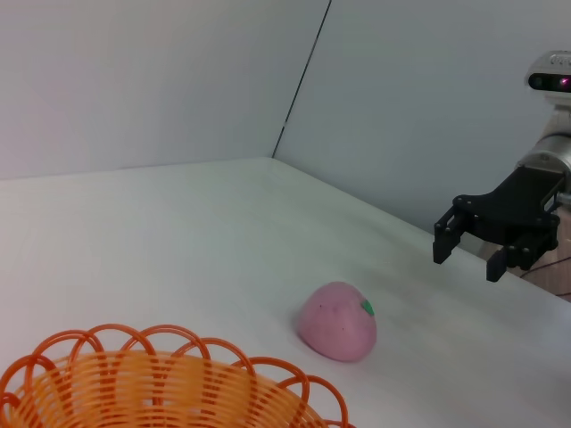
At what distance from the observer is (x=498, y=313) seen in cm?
62.8

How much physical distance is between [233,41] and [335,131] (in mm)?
265

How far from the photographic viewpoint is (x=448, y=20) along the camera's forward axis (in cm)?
78.0

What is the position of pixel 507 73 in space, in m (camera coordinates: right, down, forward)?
(0.314, -0.197, 0.756)

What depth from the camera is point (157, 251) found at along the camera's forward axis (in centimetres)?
47.5

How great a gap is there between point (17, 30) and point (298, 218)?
37.3 cm

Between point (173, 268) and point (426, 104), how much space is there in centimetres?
51.8

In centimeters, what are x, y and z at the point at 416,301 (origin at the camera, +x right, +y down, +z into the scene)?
(14.4, 9.0, 57.4)

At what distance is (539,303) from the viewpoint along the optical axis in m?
0.715

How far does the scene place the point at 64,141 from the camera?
0.540 m

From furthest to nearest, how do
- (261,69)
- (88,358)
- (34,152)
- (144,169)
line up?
(261,69) > (144,169) > (34,152) > (88,358)

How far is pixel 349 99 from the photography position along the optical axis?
2.868 ft

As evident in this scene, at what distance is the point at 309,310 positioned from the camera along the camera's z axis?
42.2cm

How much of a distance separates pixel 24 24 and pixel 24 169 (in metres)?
0.136

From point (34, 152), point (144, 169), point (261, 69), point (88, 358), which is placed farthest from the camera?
point (261, 69)

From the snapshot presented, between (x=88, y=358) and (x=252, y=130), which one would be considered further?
(x=252, y=130)

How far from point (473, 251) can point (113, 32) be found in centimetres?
60.5

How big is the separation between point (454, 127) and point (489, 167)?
7.7 centimetres

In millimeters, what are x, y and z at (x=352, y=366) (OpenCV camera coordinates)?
(56, 114, 414)

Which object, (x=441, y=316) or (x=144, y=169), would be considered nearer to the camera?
(x=441, y=316)

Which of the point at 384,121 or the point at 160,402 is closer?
the point at 160,402

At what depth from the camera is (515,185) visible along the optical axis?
0.464m

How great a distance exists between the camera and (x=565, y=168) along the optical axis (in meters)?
0.460
